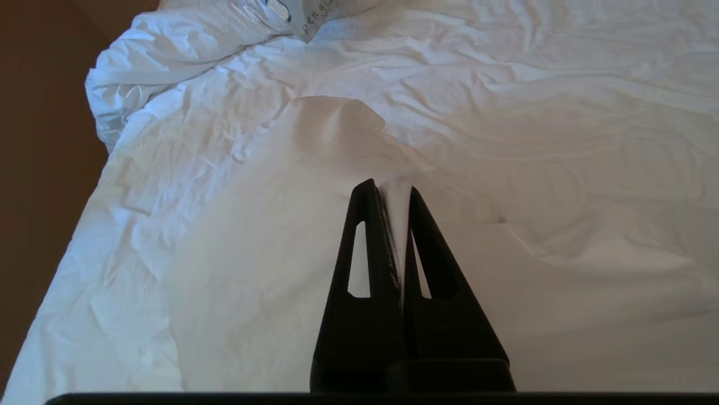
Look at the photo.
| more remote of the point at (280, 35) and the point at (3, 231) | point at (3, 231) |
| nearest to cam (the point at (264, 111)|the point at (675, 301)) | point at (675, 301) |
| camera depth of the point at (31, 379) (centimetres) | 57.5 |
